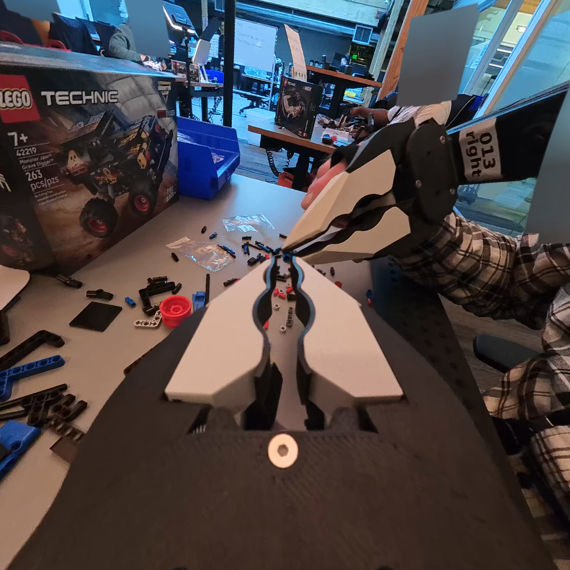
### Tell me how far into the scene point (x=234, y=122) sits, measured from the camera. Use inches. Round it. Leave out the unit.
185

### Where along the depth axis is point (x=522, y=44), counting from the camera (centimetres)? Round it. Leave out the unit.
272

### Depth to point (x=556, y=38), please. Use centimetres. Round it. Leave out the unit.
260

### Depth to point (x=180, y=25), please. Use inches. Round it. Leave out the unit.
85

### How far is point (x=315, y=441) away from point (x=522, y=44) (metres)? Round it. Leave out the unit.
4.69

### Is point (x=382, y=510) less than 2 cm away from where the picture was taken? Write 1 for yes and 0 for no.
0

